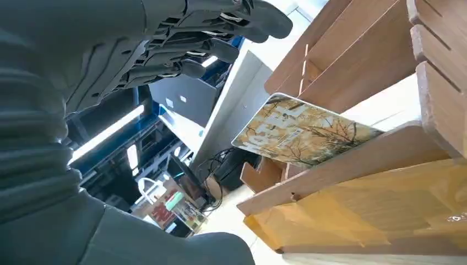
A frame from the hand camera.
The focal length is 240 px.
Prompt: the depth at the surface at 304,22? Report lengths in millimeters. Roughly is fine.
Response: Approximately 525 mm.

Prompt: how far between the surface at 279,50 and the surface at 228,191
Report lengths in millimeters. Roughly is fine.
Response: Approximately 710 mm.

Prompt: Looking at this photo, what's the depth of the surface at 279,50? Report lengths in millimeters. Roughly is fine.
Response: Approximately 481 mm.

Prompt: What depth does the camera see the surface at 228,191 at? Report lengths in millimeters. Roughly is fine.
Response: Approximately 1041 mm.

